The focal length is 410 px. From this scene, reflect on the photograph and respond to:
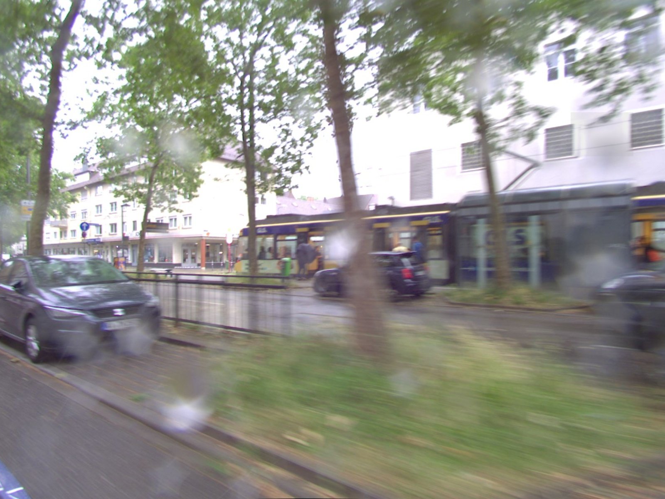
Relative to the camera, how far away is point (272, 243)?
20379mm

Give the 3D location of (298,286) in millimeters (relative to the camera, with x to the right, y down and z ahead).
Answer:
(-1340, 1402, 16268)

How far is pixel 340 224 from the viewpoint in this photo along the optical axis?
17986 millimetres

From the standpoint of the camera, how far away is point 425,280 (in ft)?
39.8

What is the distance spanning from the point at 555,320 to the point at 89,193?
208 ft

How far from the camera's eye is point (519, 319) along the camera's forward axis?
1018cm

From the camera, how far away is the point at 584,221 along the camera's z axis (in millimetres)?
10768

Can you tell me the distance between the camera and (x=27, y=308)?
5522 mm

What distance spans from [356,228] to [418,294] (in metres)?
6.16

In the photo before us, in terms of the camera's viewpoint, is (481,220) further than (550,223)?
No

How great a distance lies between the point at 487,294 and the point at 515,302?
0.75 metres

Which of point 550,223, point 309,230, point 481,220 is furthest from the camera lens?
point 309,230

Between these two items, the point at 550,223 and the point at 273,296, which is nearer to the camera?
the point at 550,223

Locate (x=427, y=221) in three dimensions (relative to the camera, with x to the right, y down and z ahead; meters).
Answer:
(3.47, -0.99, 15.55)

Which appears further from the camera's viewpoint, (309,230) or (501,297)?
(309,230)

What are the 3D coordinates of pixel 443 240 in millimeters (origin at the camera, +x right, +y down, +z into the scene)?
(3972, -328, 15180)

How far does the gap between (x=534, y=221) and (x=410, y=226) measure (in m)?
4.46

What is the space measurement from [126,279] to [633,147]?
2071cm

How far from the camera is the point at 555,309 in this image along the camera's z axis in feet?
31.6

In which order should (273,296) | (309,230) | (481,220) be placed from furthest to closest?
1. (309,230)
2. (273,296)
3. (481,220)

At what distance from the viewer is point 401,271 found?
11.7 metres

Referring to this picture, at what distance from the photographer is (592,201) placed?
10.7 metres

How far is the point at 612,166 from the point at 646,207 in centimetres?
836
